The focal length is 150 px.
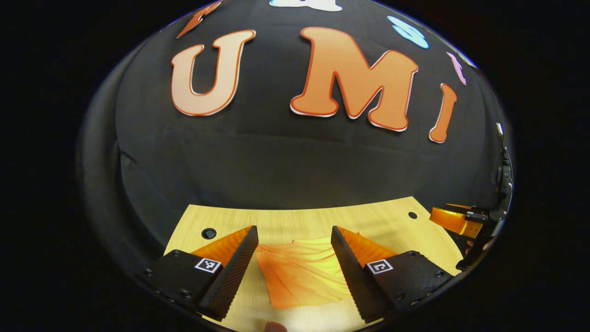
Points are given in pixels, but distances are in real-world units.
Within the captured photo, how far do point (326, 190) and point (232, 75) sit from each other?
518 millimetres

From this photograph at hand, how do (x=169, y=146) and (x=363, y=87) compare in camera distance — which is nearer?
(x=363, y=87)

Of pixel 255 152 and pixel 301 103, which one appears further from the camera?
pixel 255 152

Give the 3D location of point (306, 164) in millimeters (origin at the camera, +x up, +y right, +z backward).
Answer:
(15, 37, -455)

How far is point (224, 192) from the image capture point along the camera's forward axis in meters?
0.508

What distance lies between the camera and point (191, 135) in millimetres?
373

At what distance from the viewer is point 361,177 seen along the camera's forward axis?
0.497 m

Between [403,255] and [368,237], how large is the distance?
476mm

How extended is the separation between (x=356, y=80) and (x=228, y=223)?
26.74 inches

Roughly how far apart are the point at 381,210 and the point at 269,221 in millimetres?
499

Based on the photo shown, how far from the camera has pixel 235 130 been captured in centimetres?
37.9

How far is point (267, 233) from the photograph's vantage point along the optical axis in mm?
463

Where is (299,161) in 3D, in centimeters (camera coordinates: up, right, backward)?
(2.6, 1.4, -44.7)

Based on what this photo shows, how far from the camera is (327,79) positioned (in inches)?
12.05

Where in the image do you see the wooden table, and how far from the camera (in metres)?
[286, 221], 0.527 metres

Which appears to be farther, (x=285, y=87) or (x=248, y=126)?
(x=248, y=126)

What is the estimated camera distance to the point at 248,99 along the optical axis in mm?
333

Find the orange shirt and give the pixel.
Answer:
(299,276)

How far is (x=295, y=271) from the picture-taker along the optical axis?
0.320 meters
